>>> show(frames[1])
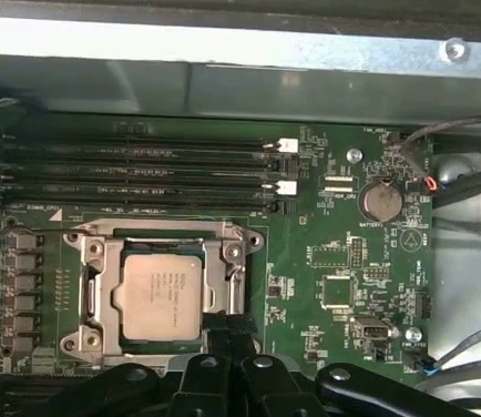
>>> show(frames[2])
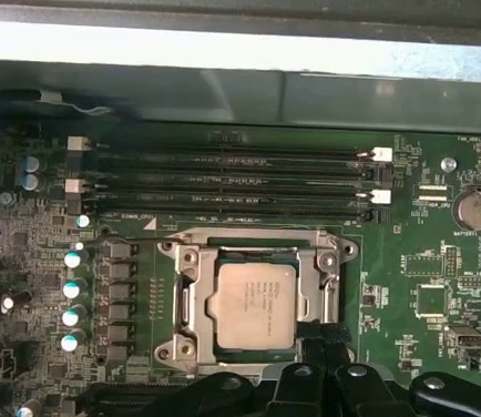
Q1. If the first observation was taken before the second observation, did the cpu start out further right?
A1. no

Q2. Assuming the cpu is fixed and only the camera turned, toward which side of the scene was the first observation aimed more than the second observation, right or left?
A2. right

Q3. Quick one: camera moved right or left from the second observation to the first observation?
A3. right

